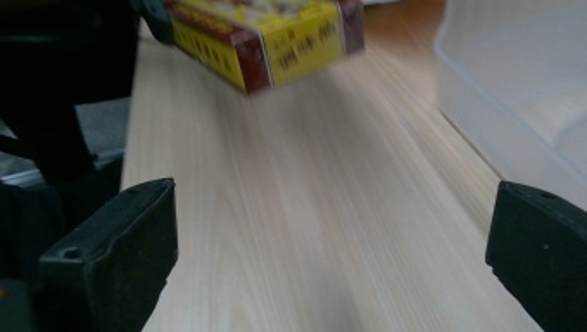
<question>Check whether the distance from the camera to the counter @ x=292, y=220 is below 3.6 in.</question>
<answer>No.</answer>
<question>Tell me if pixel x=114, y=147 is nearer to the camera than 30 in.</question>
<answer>No.</answer>
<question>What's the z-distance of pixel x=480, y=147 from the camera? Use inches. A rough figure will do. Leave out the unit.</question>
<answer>9</answer>
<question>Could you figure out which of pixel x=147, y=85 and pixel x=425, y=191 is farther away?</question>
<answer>pixel x=147, y=85</answer>
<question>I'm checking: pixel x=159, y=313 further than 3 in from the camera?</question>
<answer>Yes.</answer>
